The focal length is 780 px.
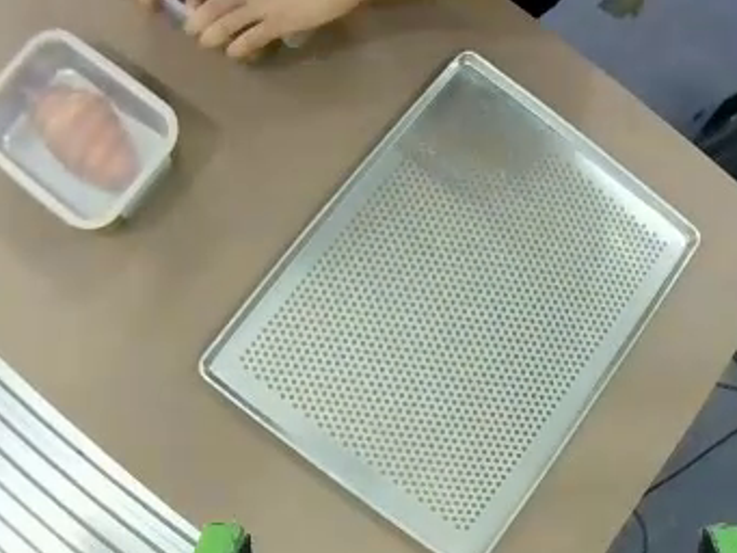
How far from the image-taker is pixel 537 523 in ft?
2.221

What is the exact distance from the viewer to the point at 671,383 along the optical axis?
27.91 inches

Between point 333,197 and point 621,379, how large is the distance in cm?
31.9

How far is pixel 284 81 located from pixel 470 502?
435mm

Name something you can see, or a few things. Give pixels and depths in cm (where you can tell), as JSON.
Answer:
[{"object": "perforated metal tray", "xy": [452, 297], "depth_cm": 71.3}, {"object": "bread", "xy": [78, 126], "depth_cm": 70.0}, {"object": "clear airtight container", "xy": [7, 141]}]

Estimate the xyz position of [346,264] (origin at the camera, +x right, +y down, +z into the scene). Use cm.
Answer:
(-2.0, -1.1, 71.3)

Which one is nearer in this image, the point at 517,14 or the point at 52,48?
the point at 52,48

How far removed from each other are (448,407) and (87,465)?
0.401 m

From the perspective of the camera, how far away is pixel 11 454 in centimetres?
79.2

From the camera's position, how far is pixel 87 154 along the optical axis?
2.311 ft

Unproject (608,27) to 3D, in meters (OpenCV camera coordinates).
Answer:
(0.567, -0.615, 1.770)

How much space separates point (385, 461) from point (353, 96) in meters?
0.346

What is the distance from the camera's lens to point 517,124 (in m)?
0.750

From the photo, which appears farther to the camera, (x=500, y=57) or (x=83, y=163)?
(x=500, y=57)

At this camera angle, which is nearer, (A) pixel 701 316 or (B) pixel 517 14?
(A) pixel 701 316

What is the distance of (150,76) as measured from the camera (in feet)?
2.429

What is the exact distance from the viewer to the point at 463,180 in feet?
2.413

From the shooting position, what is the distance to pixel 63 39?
2.246 feet
